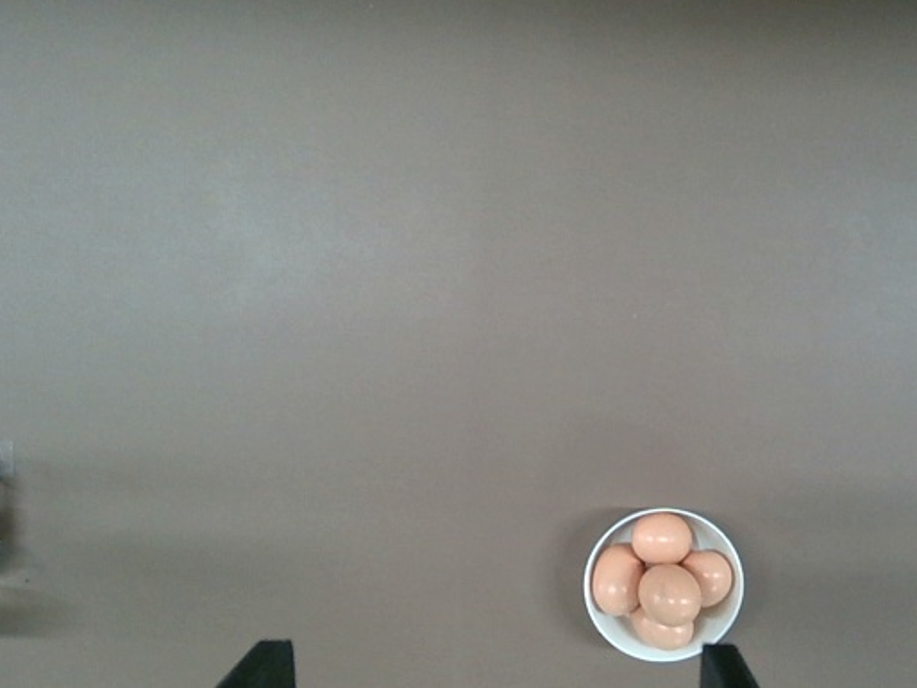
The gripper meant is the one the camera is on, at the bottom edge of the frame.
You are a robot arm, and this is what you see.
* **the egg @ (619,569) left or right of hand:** right
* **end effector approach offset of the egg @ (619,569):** 34 centimetres
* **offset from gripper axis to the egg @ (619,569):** 7 centimetres right and 10 centimetres down
